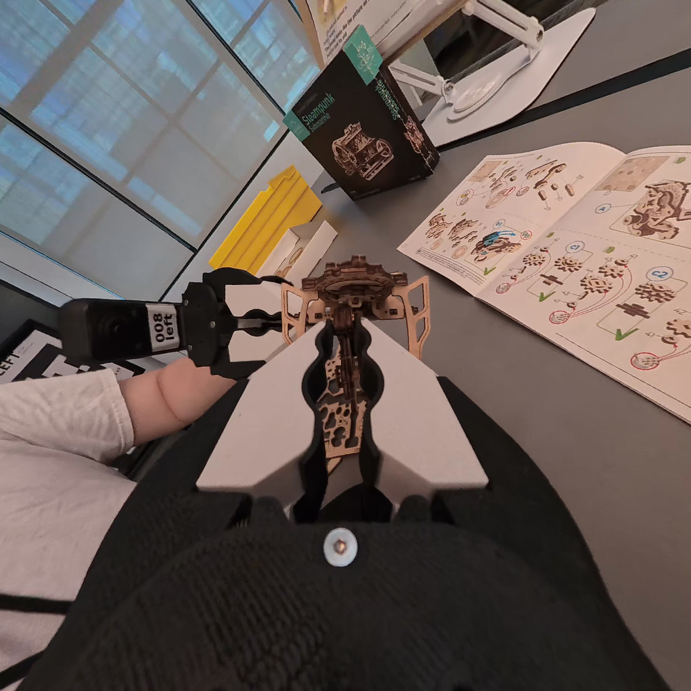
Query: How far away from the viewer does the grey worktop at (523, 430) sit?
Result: around 0.165 metres
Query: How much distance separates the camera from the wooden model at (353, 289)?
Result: around 0.145 metres
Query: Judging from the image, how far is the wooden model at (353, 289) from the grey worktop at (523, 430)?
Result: around 0.125 metres
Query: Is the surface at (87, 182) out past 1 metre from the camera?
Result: yep
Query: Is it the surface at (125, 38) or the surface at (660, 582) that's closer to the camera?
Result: the surface at (660, 582)
